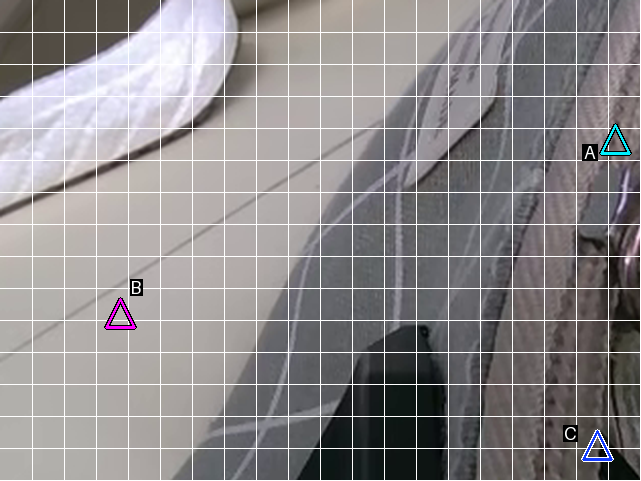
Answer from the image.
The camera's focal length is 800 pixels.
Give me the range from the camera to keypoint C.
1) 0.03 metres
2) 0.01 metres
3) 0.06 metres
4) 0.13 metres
3
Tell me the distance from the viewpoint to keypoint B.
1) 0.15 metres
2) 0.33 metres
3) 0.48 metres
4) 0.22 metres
4
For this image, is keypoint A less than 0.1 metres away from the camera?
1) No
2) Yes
2
